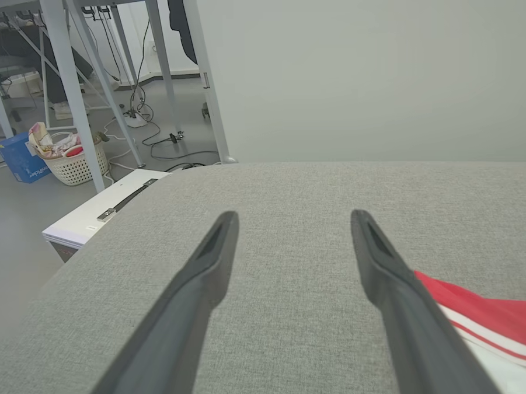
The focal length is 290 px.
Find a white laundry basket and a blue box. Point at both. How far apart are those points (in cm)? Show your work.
White laundry basket: at (69, 168), depth ≈ 125.9 cm
Blue box: at (27, 165), depth ≈ 133.2 cm
Gap across the image ≈ 27.1 cm
Depth gap = 133.2 - 125.9 = 7.3 cm
Straight-line distance = √(gap across the image² + depth gap²) = √(27.1² + 7.3²) = 28.1 cm
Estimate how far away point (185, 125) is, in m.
1.81
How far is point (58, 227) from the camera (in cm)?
70.7
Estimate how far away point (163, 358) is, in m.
0.06
